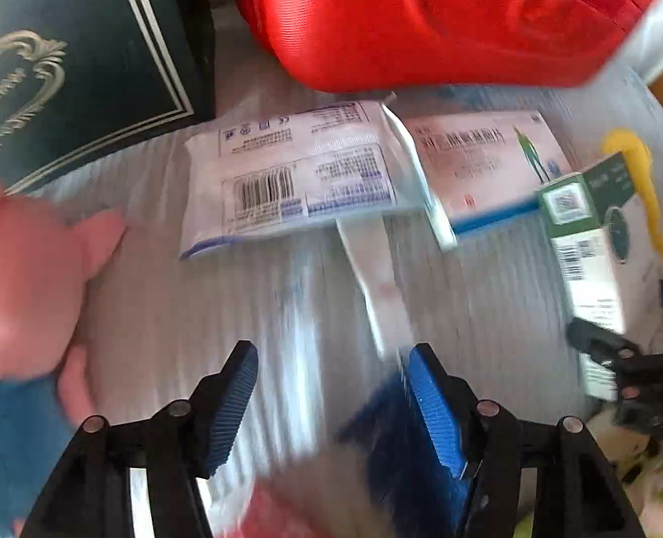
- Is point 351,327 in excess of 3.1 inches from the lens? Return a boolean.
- true
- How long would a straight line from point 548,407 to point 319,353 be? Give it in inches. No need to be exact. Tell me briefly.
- Somewhere around 5 inches.
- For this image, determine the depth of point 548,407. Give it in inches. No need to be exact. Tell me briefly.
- 5 inches from the camera.
